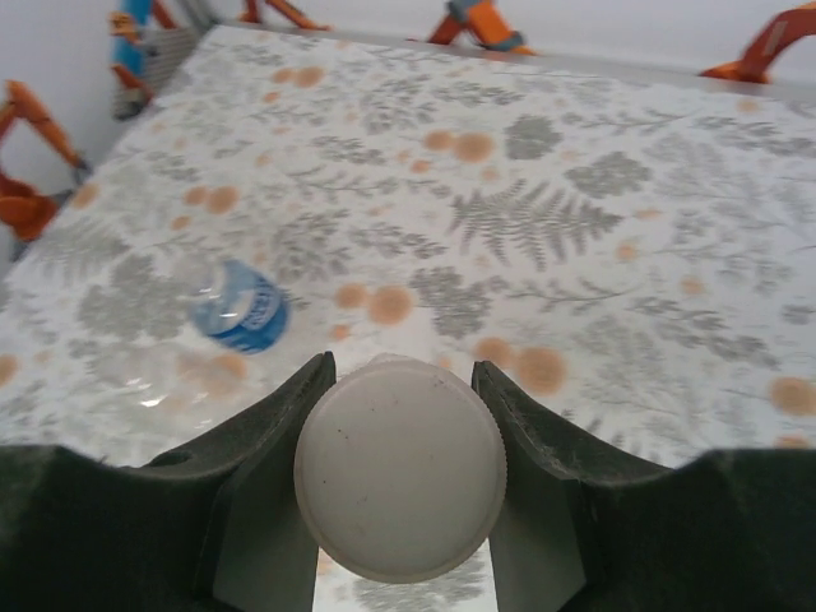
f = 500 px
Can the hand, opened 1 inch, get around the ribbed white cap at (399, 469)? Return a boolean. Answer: false
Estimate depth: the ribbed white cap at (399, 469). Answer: 9.2 centimeters
